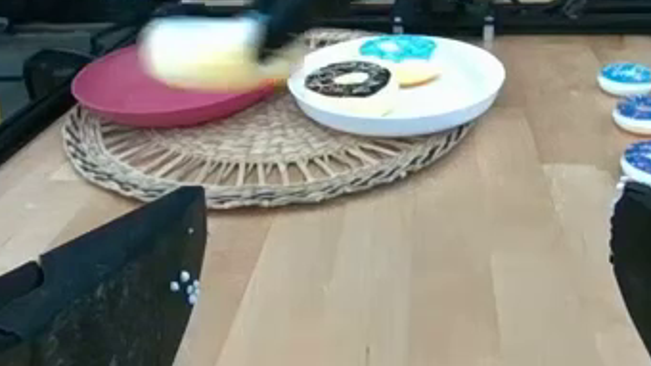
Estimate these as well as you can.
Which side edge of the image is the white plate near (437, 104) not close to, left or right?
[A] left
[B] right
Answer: [A]
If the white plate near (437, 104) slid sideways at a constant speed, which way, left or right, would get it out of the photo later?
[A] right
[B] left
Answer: [B]
